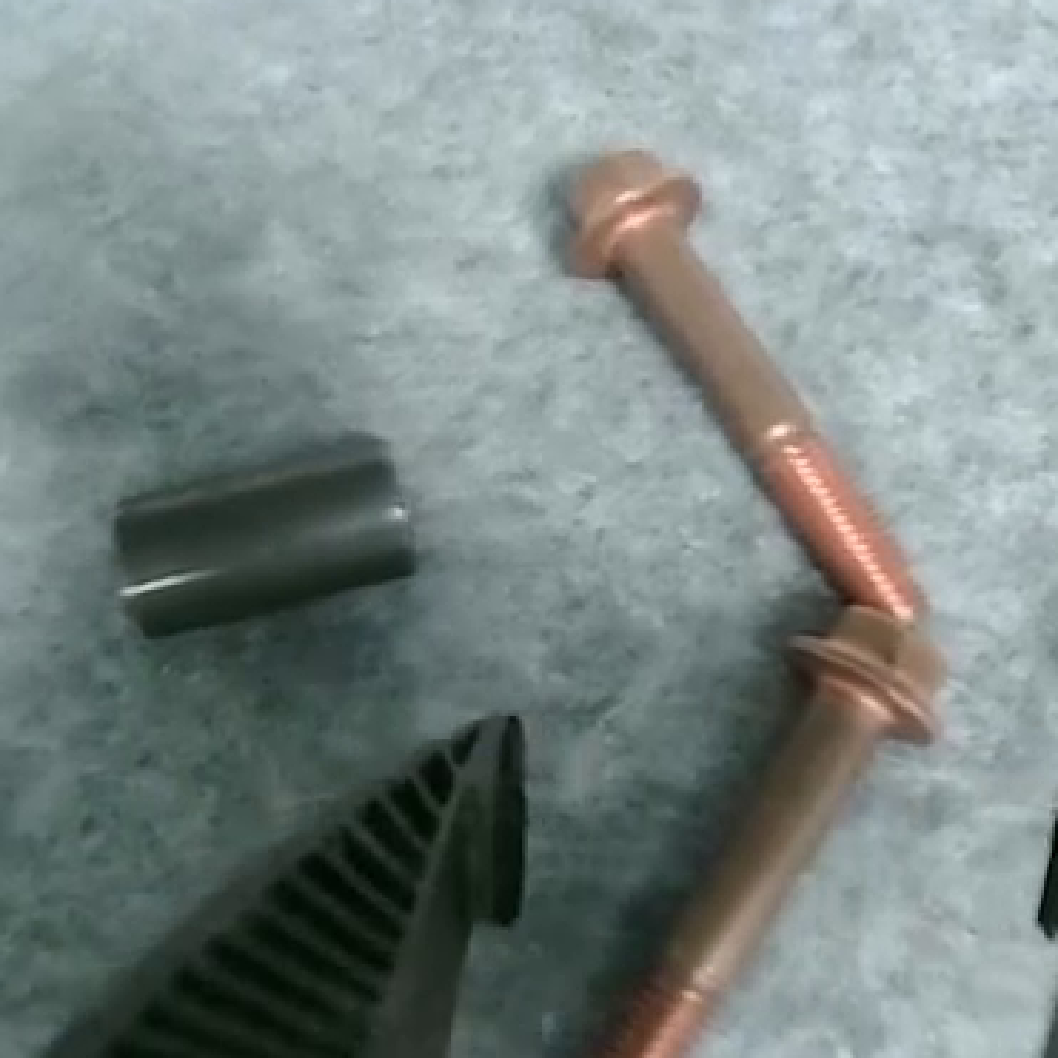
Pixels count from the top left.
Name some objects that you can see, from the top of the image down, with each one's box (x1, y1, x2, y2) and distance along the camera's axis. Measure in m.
- copper bolt: [570, 151, 924, 619]; 0.170 m
- black cylinder: [114, 436, 416, 636]; 0.150 m

